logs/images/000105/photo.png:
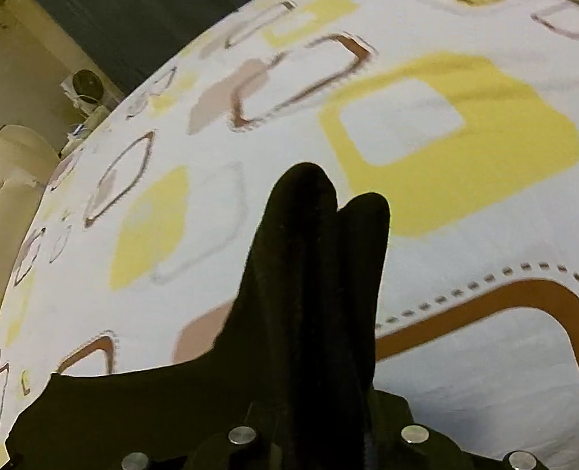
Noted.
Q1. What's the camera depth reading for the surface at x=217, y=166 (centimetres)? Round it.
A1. 48 centimetres

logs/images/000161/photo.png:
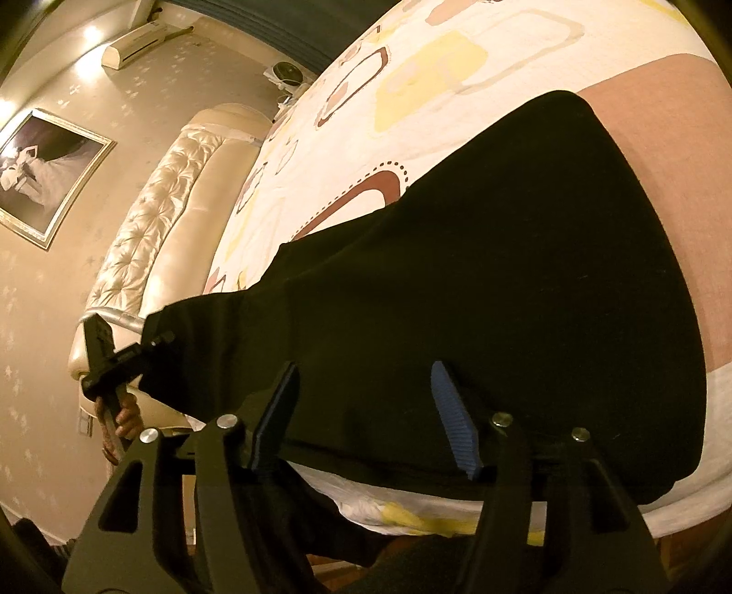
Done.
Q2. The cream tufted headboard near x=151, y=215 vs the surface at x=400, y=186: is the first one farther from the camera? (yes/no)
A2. Yes

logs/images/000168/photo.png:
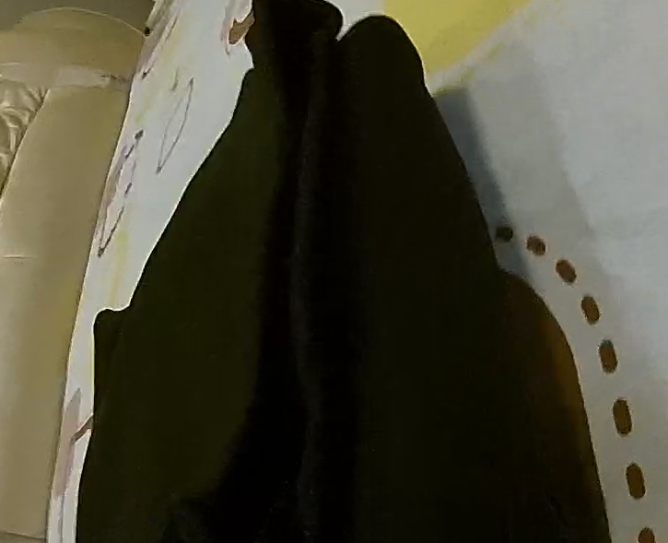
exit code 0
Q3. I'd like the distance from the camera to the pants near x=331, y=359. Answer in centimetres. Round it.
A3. 10 centimetres

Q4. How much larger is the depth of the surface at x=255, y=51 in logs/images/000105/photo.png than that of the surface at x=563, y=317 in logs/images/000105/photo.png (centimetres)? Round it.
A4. 56 centimetres

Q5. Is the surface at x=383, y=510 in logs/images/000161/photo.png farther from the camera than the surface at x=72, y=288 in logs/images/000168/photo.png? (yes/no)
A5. No

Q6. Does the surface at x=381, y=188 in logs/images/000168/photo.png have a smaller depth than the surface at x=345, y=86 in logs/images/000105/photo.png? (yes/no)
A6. Yes

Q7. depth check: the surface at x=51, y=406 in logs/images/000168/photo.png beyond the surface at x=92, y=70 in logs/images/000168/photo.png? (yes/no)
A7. No

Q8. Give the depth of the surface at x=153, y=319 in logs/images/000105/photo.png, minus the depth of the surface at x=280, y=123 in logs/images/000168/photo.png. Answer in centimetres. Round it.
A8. 25 centimetres

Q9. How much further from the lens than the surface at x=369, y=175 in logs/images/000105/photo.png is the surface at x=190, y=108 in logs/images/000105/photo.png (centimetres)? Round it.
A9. 41 centimetres

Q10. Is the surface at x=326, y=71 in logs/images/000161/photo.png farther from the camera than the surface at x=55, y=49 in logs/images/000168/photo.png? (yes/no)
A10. No

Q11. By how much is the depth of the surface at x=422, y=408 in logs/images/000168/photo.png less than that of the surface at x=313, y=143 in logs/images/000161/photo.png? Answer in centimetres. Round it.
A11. 43 centimetres

